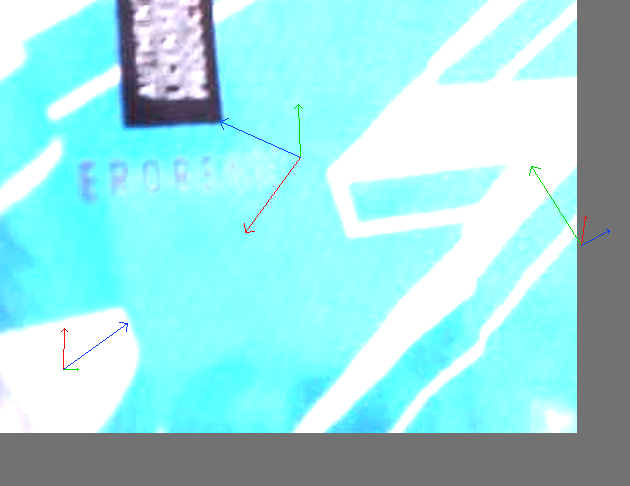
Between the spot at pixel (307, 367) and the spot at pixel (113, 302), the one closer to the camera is the spot at pixel (113, 302).
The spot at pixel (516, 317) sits 153 mm from the camera.
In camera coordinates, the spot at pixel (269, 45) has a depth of 124 mm.
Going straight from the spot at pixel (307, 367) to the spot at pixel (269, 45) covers 54 mm.
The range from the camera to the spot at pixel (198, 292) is 120 mm.
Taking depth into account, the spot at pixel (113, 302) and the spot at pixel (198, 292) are 15 mm apart.
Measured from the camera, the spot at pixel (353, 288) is 134 mm away.
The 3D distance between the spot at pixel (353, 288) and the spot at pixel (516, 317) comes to 40 mm.
